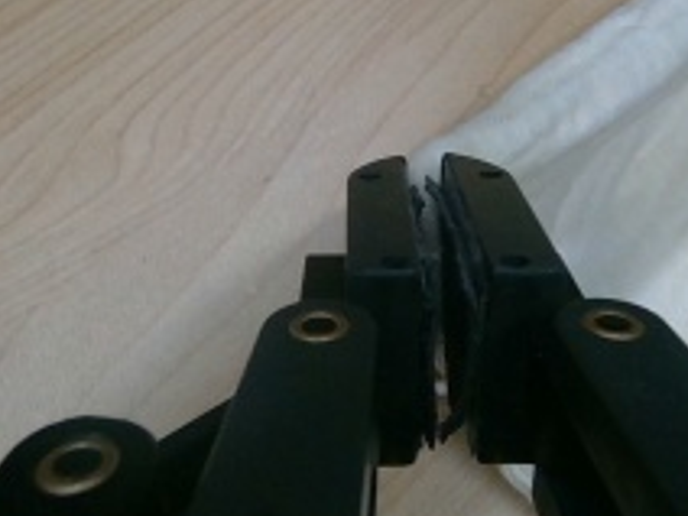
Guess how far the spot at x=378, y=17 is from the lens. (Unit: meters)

0.193 meters

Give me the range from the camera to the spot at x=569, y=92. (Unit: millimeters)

179 millimeters

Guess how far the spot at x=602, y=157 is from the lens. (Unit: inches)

6.9 inches

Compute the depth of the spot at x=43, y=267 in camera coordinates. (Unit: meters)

0.163 meters

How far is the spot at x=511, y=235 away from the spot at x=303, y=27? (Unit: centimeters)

12.3 centimeters

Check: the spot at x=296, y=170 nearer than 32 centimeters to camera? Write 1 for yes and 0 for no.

1

